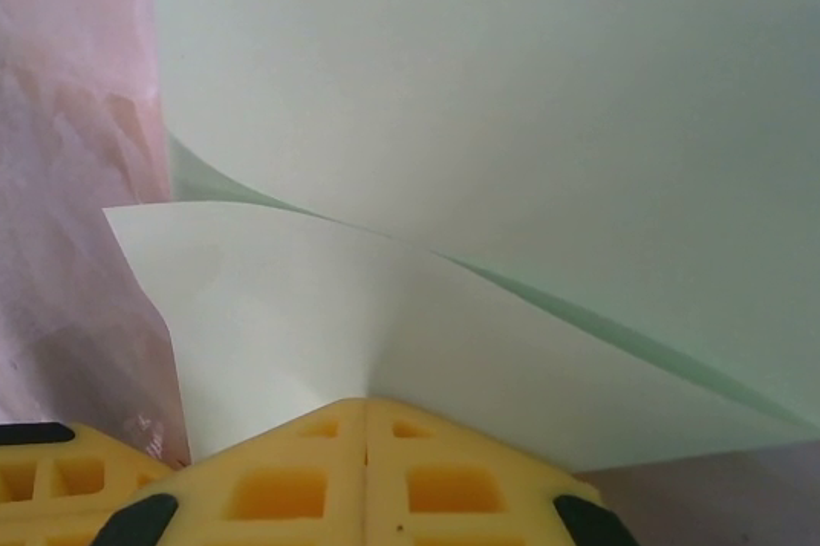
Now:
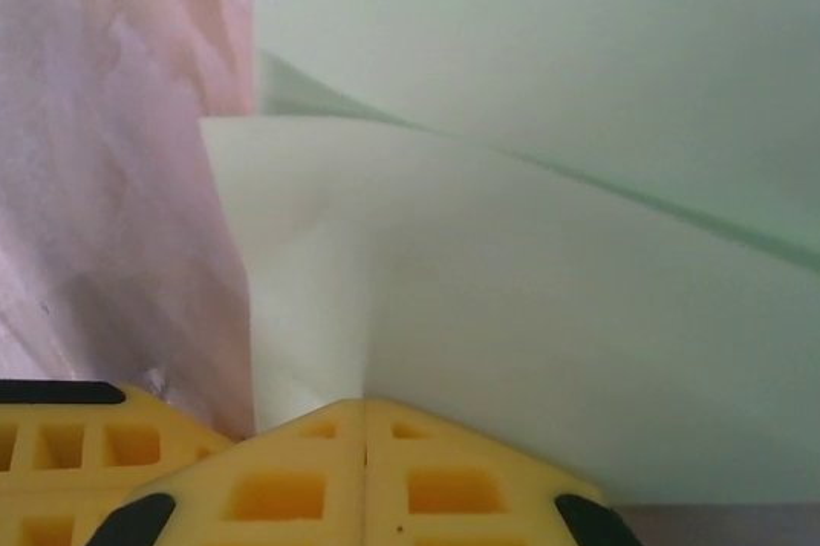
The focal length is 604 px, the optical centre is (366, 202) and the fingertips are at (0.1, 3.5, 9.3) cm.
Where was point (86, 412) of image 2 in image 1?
[38, 450]
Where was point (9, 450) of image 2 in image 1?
out of view
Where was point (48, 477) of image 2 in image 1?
[3, 509]
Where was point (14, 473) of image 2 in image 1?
out of view
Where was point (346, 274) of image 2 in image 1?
[245, 322]
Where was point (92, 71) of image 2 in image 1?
[41, 157]
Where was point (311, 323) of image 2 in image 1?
[225, 363]
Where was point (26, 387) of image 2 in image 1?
out of view
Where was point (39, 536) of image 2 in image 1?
out of view
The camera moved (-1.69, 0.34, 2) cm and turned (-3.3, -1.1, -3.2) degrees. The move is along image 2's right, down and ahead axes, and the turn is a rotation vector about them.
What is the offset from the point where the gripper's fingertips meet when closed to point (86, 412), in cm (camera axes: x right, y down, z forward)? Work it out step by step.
Match in image 1: (38, 450)
Lens distortion: small
With the camera's turn undone = (38, 450) rotated by (3.3, 1.1, 3.2) degrees = (47, 390)
Parallax in x = 47 − 86 = -39 px
Pixels from centre = 47 − 366 = -319 px
Depth = (focal length × move right − pixels from centre × move ahead) ÷ parallax = (604 × (-1.69) − (-319) × 2) ÷ (-39) = (-1020.76 − (-638)) ÷ (-39) = -382.76 ÷ (-39) = 9.8 cm
Right of the camera = (x − centre x) × depth ÷ focal length = (86 − 366) × 9.8 ÷ 604 = -4.5 cm
Down from the camera = (y − centre y) × depth ÷ focal length = (412 − 202) × 9.8 ÷ 604 = 3.4 cm
Offset = (right, down, depth) − fingertips = (-4.5, 3.4, 9.8) − (0.1, 3.5, 9.3) = (-4.6, -0.1, 0.5) cm
Between the fingers? maybe
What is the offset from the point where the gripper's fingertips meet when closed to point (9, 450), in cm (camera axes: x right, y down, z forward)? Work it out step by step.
Match in image 1: out of view, so can't triangulate
Depth ≈ 9.7 cm
Right of the camera = (x − centre x) × depth ÷ focal length = (9 − 366) × 9.7 ÷ 604 = -5.7 cm
Down from the camera = (y − centre y) × depth ÷ focal length = (450 − 202) × 9.7 ÷ 604 = 4.0 cm
Offset = (right, down, depth) − fingertips = (-5.7, 4.0, 9.7) − (0.1, 3.5, 9.3) = (-5.8, 0.5, 0.4) cm
Between the fingers? no
